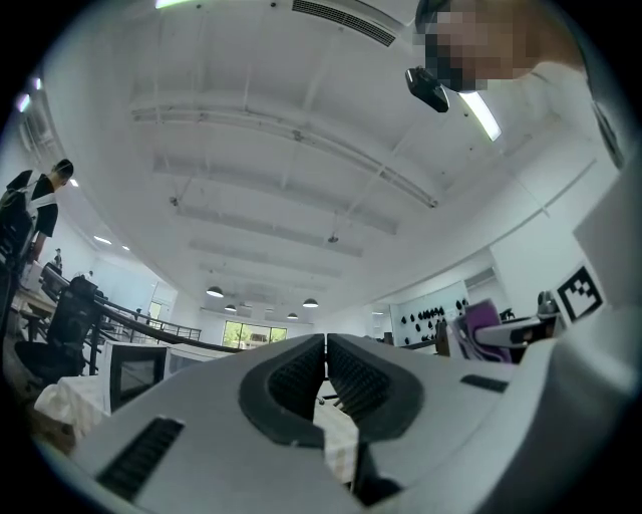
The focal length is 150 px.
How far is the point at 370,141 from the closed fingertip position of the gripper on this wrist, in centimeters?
240.4

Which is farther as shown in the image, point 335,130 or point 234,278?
point 234,278

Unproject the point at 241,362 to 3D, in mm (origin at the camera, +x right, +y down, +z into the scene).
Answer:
(-41, 53, 61)

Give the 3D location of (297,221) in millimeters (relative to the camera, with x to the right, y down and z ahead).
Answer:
(-620, -853, 3531)

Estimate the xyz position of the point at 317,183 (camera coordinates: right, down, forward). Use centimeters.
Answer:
(-10.6, -135.5, 260.4)

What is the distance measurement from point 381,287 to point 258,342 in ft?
17.692

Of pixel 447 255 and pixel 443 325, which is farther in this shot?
pixel 447 255

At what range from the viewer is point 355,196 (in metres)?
2.831

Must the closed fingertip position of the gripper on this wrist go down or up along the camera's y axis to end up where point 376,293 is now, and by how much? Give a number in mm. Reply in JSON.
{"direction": "down", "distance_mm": 1005}

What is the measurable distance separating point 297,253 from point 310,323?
12.564ft

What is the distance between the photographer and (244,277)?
17.124ft

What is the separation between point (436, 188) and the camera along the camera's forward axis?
90.45 inches

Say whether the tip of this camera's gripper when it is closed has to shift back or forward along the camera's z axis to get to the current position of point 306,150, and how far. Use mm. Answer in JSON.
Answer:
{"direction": "forward", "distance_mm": 1922}

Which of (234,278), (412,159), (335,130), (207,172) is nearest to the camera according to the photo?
(335,130)

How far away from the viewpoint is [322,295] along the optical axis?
6709mm

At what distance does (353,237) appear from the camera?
3.987 metres

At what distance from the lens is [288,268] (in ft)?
16.528

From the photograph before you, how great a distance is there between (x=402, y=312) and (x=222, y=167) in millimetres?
6570

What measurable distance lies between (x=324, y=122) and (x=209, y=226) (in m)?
3.746

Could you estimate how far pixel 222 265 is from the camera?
477.0cm

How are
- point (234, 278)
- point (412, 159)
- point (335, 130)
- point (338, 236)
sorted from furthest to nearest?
point (234, 278)
point (338, 236)
point (412, 159)
point (335, 130)

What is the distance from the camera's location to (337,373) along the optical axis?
8.8cm

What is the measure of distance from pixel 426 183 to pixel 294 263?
424.1 cm

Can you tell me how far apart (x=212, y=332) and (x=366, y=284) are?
22.063ft

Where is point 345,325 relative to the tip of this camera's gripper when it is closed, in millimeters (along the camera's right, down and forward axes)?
(803, 2459, 5059)

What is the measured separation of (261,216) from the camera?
3371 millimetres
